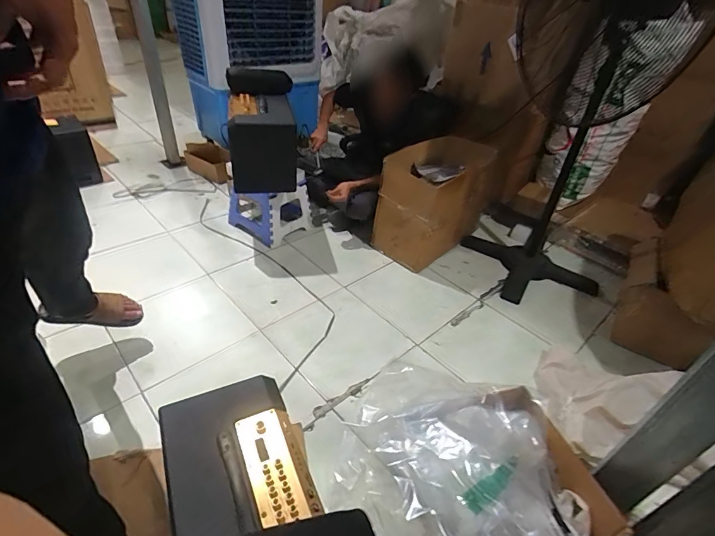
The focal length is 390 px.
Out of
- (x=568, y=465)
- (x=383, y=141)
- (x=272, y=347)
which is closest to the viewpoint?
(x=568, y=465)

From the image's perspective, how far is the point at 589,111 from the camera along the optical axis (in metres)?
1.522

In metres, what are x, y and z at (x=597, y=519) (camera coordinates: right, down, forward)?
(0.548, 0.575, 0.881)

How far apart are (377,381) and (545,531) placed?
0.556 metres

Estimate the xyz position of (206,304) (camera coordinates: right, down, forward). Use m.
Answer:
(-0.576, 0.139, 1.477)

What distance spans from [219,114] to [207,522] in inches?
80.98

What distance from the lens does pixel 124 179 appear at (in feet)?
6.928

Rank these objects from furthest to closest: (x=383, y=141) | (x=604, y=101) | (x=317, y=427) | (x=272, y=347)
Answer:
(x=383, y=141) > (x=604, y=101) > (x=272, y=347) > (x=317, y=427)

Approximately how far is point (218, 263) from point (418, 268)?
86.5 cm

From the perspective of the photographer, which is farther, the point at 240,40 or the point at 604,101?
the point at 240,40

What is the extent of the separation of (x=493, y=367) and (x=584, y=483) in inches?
16.58

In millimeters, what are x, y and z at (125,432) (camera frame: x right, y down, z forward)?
(-614, 435, 1022)

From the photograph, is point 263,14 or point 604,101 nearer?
point 604,101

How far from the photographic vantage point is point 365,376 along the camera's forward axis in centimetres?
123.9

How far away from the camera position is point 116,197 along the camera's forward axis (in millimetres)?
1955

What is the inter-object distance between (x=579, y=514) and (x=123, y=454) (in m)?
1.124

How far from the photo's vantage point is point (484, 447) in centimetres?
89.2

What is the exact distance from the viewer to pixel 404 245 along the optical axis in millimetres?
1645

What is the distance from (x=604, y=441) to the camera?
113.3 cm

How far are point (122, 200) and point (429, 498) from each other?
1.935m

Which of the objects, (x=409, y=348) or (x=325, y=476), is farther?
(x=409, y=348)

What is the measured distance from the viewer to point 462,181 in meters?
1.612

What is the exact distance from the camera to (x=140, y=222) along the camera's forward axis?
6.046ft
